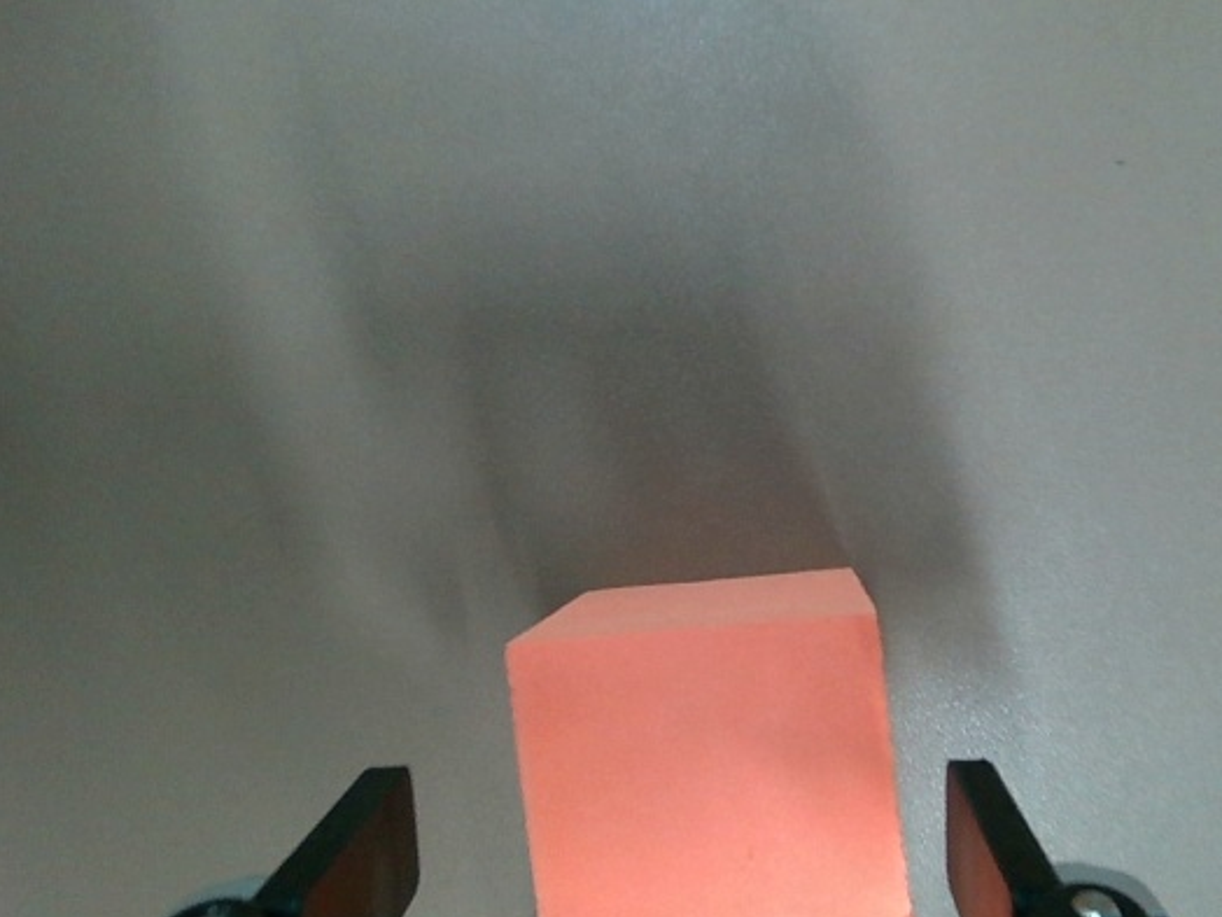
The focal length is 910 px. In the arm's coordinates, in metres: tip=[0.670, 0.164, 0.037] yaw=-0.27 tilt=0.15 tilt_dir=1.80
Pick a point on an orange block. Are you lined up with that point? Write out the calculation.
Orange block: pixel (712, 778)
Spot straight below the gripper: (683, 778)
Offset right in the picture ~ 0.007 m
Offset up in the picture ~ 0.006 m
Picture right, in the arm's axes = (cos(yaw), sin(yaw)) = (cos(-0.27), sin(-0.27)) = (0.964, -0.267)
Picture up, in the arm's axes = (-sin(yaw), cos(yaw)) = (0.267, 0.964)
Move = offset right * picture right + offset up * picture up = 0.007 * (0.964, -0.267) + 0.006 * (0.267, 0.964) = (0.008, 0.004) m
Goal = tip + move = (0.670, 0.164) + (0.008, 0.004) = (0.678, 0.168) m
Length of the move = sqrt(0.008**2 + 0.004**2) = 0.009 m
Lined up (within 0.02 m)? 0.009 < 0.02, so yes
